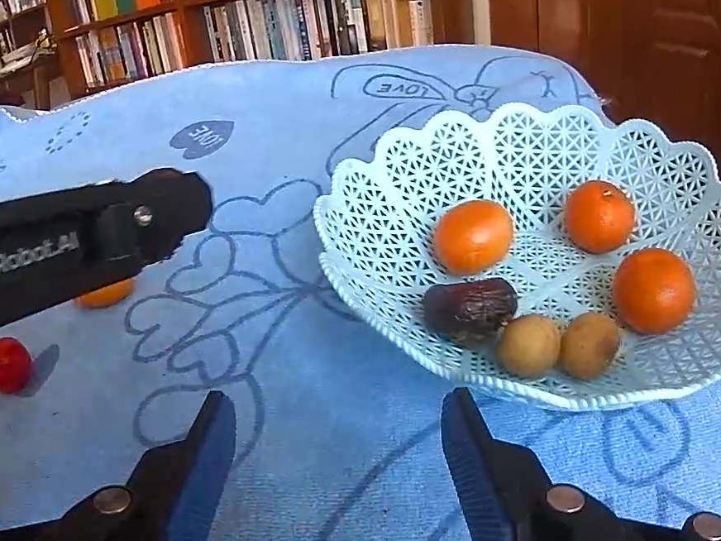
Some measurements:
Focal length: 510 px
Operator: Is the dark brown fruit at (465,313)'s width under 7cm? Answer yes or no.
Robot: yes
Operator: Between the red tomato and the pale blue lattice basket, which is further from where the shot was taken?
Robot: the pale blue lattice basket
Operator: From where this photo was taken, how far away is the dark brown fruit at (465,313), in cm?
Robot: 19.4cm
